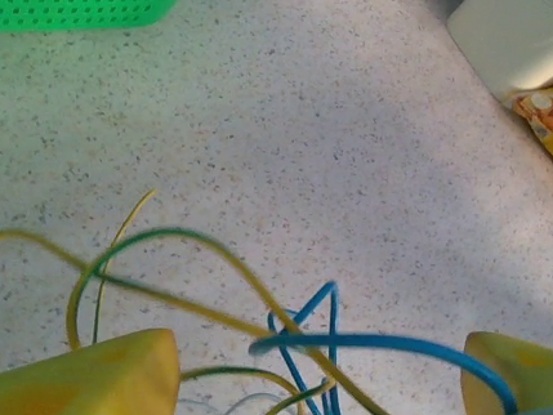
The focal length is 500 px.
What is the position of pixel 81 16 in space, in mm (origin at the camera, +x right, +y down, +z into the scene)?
(-111, -110, 288)

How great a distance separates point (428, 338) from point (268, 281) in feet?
0.391

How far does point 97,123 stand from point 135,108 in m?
0.026

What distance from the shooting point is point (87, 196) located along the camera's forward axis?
274 millimetres

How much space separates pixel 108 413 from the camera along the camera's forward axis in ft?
0.226

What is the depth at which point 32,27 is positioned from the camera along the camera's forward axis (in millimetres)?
286

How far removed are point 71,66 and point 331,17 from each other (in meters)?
0.232

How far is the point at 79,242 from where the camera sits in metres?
0.262

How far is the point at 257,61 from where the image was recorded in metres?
0.371

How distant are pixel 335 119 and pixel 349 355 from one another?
0.575 ft

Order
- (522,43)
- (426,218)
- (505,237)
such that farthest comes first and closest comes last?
1. (522,43)
2. (505,237)
3. (426,218)

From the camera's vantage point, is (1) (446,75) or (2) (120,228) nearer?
(2) (120,228)

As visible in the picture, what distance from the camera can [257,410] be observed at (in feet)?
0.874

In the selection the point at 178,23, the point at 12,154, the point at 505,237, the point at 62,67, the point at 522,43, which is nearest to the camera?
the point at 12,154

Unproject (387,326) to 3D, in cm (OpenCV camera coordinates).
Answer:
(7.1, 7.6, 32.3)

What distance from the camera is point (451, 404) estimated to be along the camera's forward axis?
320 mm

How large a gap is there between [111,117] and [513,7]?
38.2 centimetres

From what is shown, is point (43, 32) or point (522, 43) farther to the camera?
point (522, 43)

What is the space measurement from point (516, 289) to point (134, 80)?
324 mm

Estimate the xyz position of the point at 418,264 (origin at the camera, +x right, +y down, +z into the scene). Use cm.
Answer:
(10.2, 4.1, 35.7)

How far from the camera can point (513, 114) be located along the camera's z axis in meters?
0.502

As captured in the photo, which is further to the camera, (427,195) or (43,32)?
(427,195)

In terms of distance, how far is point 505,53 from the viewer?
472 millimetres
